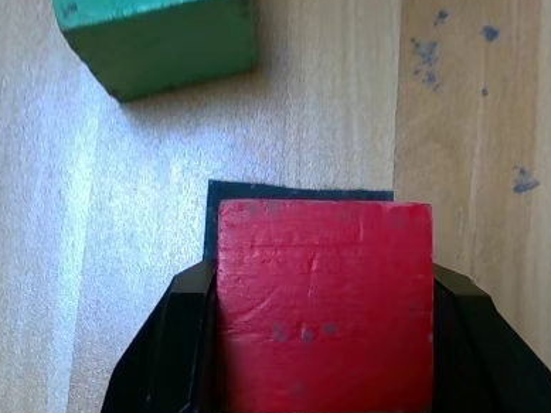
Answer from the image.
Pick the farther one: the red block @ [323, 306] or the point at [89, 119].
the point at [89, 119]

What depth does the camera see the point at [126, 77] at (m)?
0.145 m

From the camera, how far is the point at [421, 174] (m)?
0.154 m

From where the camera stands, is the point at [411, 72] or the point at [330, 253] closer?
the point at [330, 253]

I want to know how far the point at [139, 31] is from the camera. Use m.
0.129 m

How far away does the point at [319, 60] sit from the point where this was shot (m)?
0.161 m

Estimate the distance that separates the point at [330, 253] and the red block @ [323, 306]. Use m.
0.010 m

How far is the point at [126, 77] away from the point at [319, 60] (m)?
0.053 m

